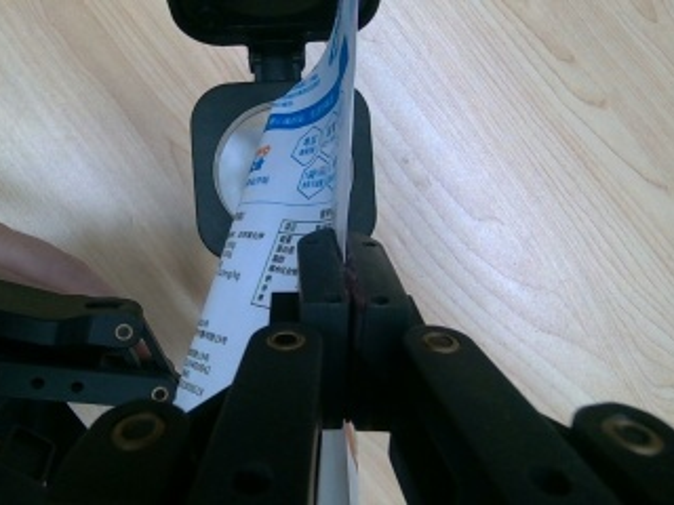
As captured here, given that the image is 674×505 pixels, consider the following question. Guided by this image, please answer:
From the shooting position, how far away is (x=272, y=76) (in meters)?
0.183

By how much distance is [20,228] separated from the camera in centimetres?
24.5

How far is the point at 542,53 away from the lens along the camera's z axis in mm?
286

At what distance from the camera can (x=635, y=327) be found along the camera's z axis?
0.296 m

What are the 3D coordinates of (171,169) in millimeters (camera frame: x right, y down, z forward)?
(-96, -48, 257)

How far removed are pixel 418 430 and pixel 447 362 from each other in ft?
0.037

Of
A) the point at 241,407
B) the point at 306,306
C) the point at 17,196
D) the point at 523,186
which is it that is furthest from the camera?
the point at 523,186

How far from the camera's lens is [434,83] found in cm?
27.7

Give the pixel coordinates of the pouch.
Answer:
(295,198)

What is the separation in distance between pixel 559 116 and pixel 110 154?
0.267 metres

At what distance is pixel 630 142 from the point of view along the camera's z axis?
29.4 centimetres

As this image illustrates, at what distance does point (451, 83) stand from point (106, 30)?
0.204m

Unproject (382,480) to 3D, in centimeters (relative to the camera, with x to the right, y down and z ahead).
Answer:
(2.6, 13.6, 27.5)

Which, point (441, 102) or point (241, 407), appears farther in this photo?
point (441, 102)

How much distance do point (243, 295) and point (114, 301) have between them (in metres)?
0.041

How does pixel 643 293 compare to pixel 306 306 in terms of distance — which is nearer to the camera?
pixel 306 306

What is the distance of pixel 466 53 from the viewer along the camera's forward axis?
0.917 feet

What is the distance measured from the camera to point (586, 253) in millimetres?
291
